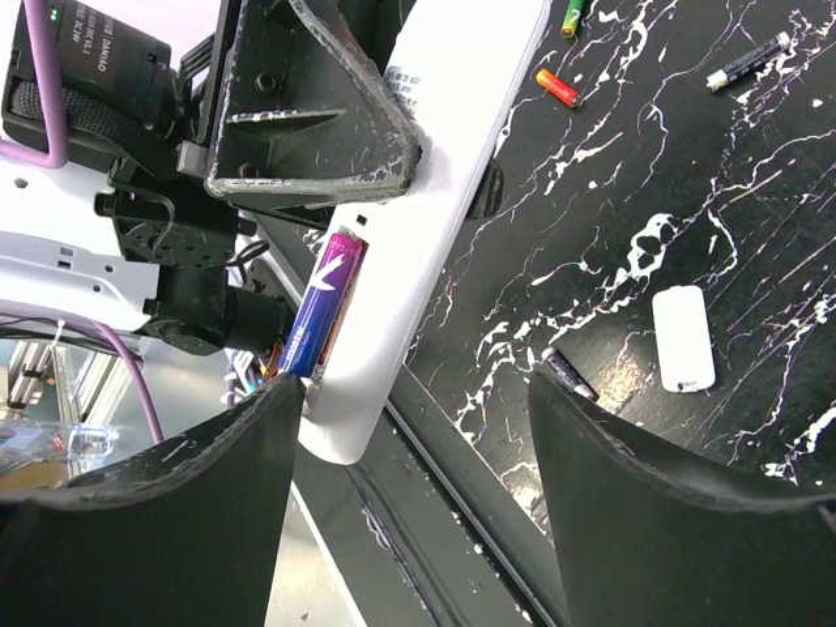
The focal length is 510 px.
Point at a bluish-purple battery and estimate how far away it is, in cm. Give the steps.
Position in the image: (320, 303)
Endpoints: (303, 297), (337, 312)
Apparent size = √((337 − 303)² + (312 − 297)²) = 37 px
True size ≈ 1.1 cm
Depth = focal length × true size ÷ apparent size = 510 × 1.1 ÷ 37 = 15.2 cm
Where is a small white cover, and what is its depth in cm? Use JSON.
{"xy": [683, 338], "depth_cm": 28.9}
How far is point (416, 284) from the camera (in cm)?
13.5
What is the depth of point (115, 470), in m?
0.079
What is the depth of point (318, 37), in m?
0.142
